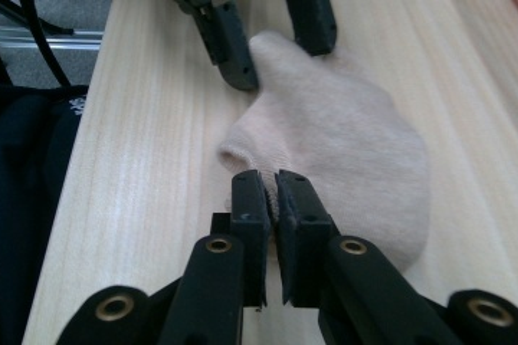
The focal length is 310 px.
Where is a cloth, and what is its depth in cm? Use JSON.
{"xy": [321, 128], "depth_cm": 12.6}
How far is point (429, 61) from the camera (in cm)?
18.2
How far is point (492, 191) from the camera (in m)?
0.14
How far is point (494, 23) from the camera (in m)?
0.20
